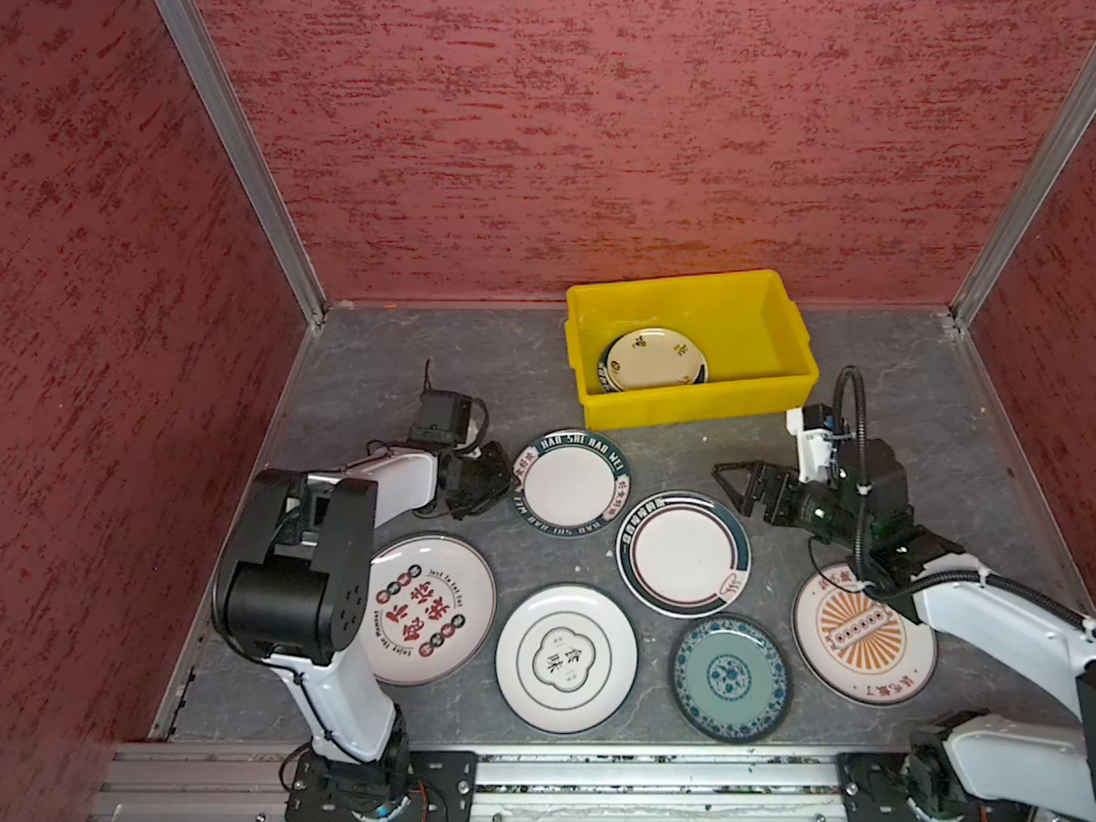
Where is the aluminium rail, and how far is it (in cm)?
(151, 787), 76.2 cm
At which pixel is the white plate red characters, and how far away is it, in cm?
(433, 598), 89.0 cm
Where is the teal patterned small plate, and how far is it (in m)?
(731, 681), 0.828 m
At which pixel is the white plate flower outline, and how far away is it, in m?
(566, 654), 0.844 m
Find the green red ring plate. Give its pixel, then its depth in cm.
(682, 555), 93.4 cm
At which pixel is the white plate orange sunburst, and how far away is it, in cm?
(873, 651), 85.4 cm
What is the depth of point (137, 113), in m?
0.807
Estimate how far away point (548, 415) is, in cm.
109.1
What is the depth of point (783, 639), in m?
0.860
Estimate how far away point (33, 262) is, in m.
0.662
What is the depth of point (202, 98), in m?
0.942
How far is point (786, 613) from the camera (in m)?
0.876
